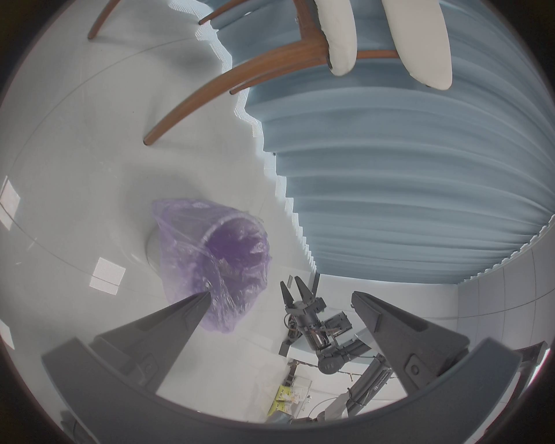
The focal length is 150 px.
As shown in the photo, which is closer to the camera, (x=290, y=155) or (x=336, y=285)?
(x=290, y=155)

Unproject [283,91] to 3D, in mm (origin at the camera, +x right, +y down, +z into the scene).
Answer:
(22, -492, 450)

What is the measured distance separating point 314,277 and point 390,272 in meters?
1.332

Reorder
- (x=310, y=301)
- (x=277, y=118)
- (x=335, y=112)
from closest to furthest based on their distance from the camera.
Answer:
1. (x=310, y=301)
2. (x=335, y=112)
3. (x=277, y=118)

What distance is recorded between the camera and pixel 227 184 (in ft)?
1.817

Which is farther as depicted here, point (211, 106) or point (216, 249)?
point (211, 106)

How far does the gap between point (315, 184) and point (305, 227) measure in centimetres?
57.2

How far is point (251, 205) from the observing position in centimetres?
71.5

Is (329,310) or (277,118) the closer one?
(277,118)

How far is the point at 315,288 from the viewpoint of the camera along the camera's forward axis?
256.9 cm

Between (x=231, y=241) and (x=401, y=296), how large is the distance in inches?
116.66

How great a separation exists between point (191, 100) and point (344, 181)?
83.4 cm

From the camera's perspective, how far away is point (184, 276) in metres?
0.178

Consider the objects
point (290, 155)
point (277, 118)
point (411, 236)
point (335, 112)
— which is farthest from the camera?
point (411, 236)

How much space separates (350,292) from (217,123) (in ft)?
9.355

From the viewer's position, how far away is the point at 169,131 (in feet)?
1.021

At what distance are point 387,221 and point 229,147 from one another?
3.614ft

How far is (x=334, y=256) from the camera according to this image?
5.887 ft

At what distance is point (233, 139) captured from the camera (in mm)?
551

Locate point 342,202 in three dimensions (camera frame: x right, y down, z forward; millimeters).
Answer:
(448, -140, 979)

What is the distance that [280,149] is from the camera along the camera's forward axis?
0.665 metres

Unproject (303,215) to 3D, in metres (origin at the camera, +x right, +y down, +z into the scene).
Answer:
(0.215, -0.056, 1.225)

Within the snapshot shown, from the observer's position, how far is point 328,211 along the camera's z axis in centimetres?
104.0
